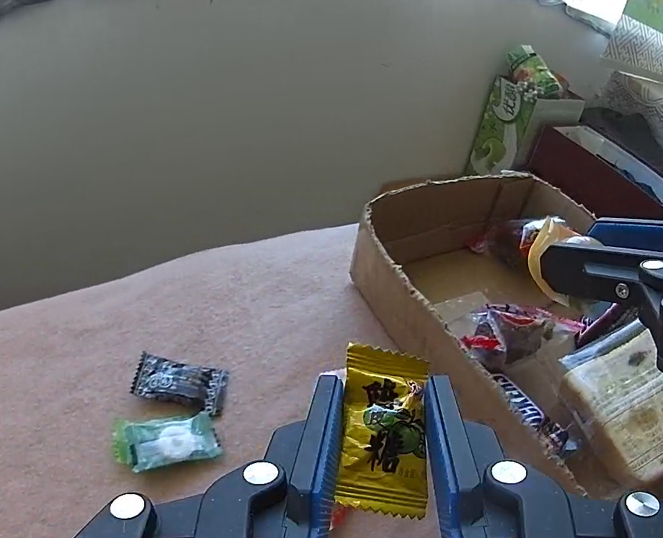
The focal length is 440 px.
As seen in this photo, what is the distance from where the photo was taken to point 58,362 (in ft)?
0.755

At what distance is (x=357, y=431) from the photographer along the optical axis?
106 millimetres

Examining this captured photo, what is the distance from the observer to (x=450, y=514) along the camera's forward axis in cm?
6.9

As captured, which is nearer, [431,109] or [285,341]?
[285,341]

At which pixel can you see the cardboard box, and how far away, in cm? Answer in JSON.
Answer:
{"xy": [393, 292], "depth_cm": 23.7}

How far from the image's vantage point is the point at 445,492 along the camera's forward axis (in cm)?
7.4

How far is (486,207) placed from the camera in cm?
32.5

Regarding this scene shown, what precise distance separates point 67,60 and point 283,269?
451 millimetres

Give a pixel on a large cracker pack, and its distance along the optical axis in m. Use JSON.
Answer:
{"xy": [644, 409], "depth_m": 0.182}

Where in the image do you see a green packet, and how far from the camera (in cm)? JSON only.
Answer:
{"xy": [166, 441], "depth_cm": 19.8}

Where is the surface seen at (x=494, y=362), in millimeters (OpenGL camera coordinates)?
(90, -53, -231)

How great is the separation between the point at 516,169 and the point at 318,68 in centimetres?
46.6

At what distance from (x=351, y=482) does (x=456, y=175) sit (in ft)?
3.108

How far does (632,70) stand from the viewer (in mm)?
910

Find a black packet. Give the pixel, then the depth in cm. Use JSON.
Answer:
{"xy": [179, 382], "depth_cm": 22.5}

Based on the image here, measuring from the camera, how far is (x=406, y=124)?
0.804 metres

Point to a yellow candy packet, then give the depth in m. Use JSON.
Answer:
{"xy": [383, 436], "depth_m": 0.105}

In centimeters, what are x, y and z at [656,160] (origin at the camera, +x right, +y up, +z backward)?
(77.5, 26.9, -83.5)

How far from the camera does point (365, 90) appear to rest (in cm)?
71.5

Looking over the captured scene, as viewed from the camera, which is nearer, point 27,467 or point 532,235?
point 27,467

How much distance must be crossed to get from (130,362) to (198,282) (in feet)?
0.243

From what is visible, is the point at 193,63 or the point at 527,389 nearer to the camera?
the point at 527,389
